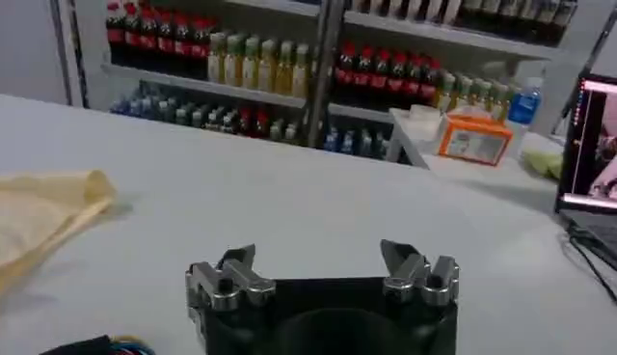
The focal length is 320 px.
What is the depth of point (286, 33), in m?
1.549
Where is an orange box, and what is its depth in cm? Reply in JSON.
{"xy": [476, 138], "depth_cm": 74.1}
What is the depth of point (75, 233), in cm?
33.3
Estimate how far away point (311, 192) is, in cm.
50.0
